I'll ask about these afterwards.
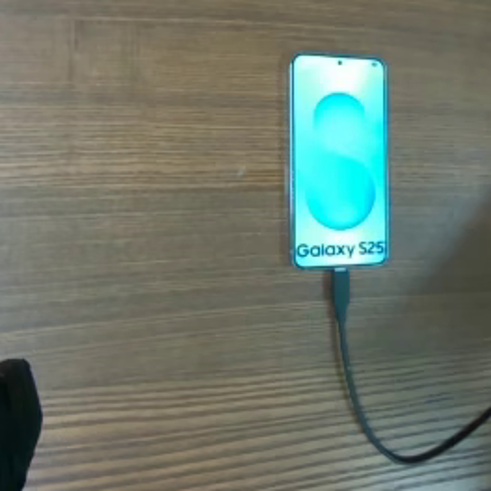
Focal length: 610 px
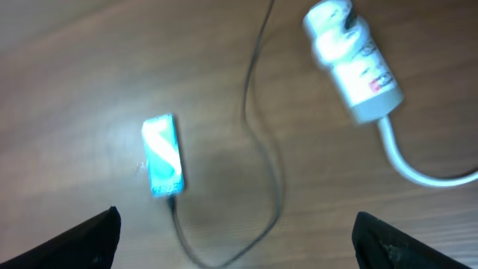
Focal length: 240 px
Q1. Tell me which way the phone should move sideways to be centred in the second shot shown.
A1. Right

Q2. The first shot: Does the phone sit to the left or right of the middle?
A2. Right

